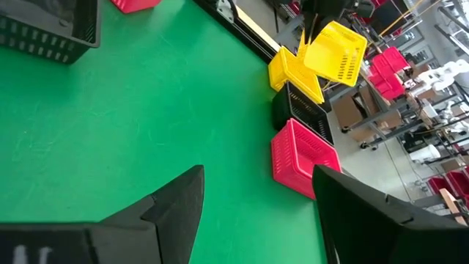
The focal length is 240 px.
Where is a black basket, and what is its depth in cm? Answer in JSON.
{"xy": [306, 110], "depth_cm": 57.7}
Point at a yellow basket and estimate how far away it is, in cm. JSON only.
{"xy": [331, 56], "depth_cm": 55.5}
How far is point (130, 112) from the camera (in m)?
0.281
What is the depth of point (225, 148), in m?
0.366
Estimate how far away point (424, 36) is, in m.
3.691
